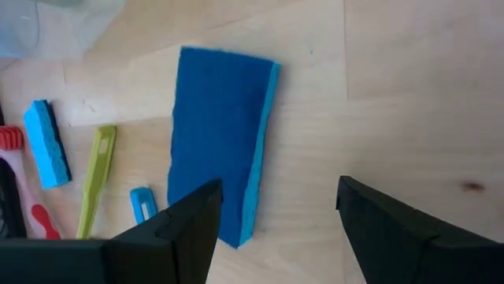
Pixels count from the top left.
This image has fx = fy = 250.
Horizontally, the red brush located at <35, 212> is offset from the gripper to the left.
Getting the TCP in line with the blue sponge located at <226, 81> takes 0.024 metres to the left and 0.039 metres up.
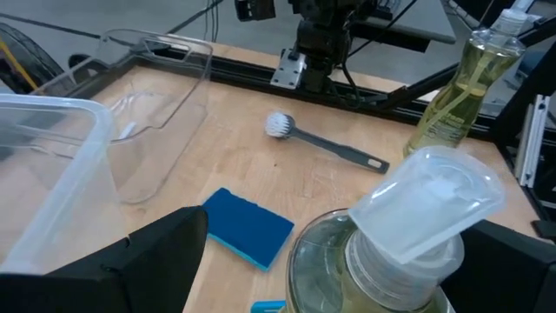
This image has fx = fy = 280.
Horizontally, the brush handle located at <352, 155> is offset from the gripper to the right.
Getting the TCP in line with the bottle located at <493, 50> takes 0.242 metres to the right and 0.064 metres up.
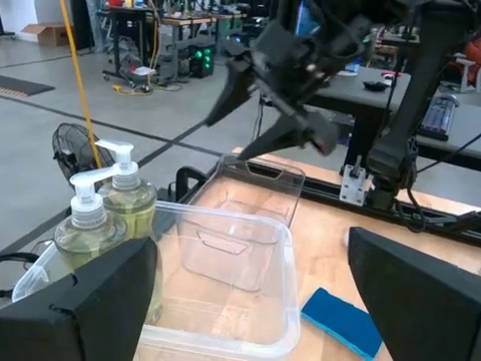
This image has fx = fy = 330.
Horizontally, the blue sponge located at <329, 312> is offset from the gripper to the right.
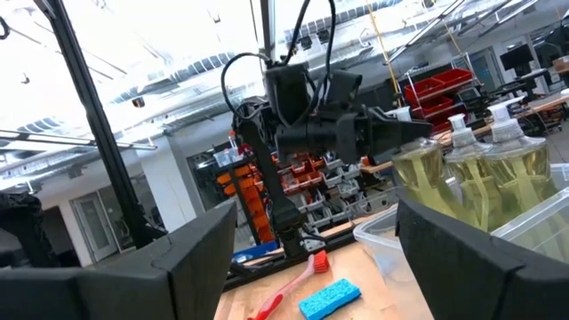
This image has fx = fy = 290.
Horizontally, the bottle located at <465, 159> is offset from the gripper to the right.
